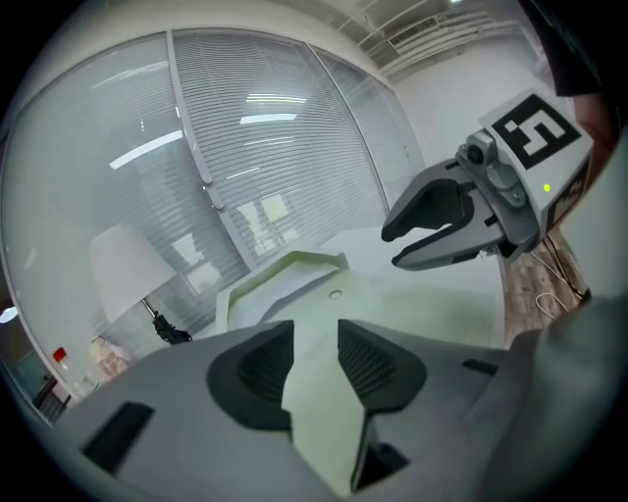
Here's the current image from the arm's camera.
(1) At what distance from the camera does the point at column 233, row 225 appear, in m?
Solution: roughly 0.43 meters
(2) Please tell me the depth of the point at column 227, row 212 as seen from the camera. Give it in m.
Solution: roughly 0.42 meters
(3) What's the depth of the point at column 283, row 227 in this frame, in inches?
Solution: roughly 22 inches
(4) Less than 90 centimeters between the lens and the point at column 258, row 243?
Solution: yes
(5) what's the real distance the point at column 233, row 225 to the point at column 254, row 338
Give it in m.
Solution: roughly 0.46 meters
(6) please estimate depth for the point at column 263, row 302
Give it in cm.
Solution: roughly 33 centimeters
